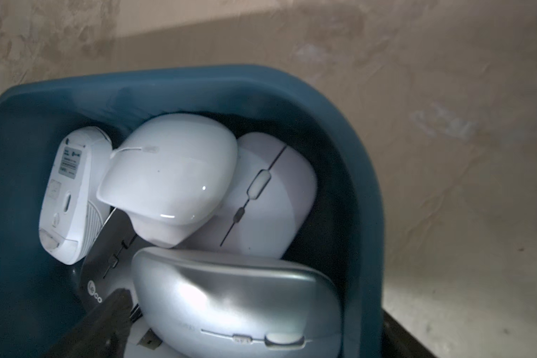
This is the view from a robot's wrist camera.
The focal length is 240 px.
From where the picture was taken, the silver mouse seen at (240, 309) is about 96 mm away.
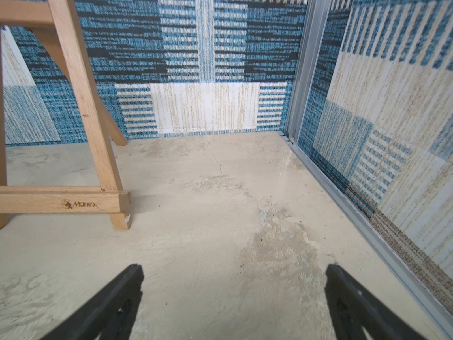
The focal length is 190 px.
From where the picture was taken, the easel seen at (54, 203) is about 209 mm away.
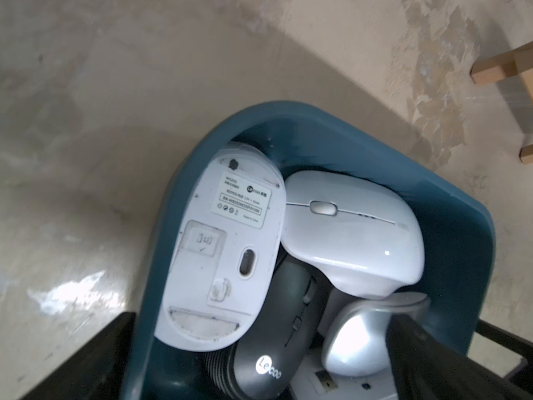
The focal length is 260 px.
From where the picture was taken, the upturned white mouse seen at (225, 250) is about 115 mm away.
